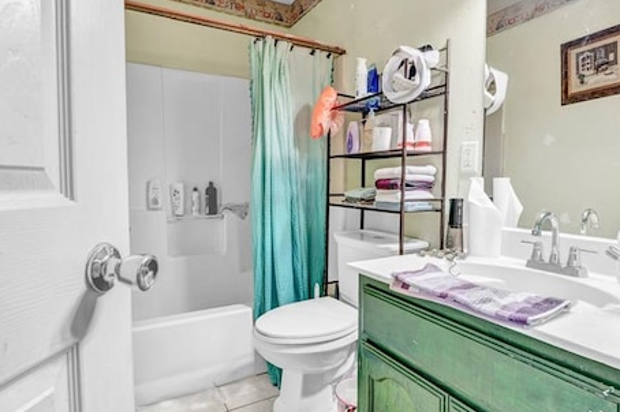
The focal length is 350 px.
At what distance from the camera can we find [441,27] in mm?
1466

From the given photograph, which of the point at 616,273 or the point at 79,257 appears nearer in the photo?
the point at 79,257

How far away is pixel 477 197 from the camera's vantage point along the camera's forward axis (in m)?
1.27

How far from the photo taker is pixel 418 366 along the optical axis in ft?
3.12

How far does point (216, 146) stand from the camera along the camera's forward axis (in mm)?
2519

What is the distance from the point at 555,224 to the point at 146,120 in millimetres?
2268

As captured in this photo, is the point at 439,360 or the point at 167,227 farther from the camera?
the point at 167,227

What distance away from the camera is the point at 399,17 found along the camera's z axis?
5.51 ft

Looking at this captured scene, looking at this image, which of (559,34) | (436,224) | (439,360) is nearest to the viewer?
(439,360)

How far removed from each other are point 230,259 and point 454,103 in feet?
6.05

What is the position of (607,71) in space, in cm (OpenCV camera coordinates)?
(84, -38, 98)

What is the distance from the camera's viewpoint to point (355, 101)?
172cm

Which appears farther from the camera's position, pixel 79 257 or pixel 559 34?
pixel 559 34

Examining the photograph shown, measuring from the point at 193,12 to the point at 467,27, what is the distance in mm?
1806

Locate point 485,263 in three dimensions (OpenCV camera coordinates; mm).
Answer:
(567, 186, 1140)

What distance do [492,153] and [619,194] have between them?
0.41m

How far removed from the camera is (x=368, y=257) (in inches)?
64.0

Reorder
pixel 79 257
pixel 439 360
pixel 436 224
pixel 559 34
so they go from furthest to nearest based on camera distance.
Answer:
pixel 436 224, pixel 559 34, pixel 439 360, pixel 79 257

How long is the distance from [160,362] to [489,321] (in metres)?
1.56

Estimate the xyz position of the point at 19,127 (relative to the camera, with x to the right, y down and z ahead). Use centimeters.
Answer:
(-30, -8, 36)

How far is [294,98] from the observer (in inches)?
78.6

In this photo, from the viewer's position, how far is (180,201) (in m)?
2.43

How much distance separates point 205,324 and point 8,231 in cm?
161
